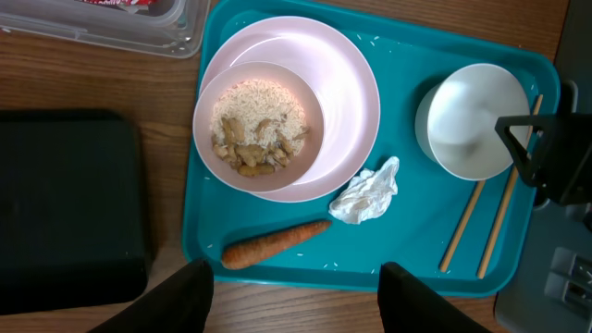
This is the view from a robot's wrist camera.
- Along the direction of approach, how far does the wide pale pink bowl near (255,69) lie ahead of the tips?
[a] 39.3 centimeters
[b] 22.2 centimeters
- [b]
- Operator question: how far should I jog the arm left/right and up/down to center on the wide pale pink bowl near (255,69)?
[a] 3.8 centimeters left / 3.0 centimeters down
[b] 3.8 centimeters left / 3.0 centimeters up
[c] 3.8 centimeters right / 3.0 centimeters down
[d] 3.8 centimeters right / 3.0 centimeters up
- [b]
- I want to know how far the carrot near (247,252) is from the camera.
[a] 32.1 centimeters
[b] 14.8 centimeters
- [a]
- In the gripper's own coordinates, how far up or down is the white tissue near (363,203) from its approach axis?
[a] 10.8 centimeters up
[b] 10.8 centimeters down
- [b]
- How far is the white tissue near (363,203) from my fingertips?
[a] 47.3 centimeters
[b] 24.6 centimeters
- [b]
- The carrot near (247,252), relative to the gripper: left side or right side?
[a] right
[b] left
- [b]
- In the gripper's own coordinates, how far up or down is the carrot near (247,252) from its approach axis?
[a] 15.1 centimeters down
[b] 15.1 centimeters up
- [a]
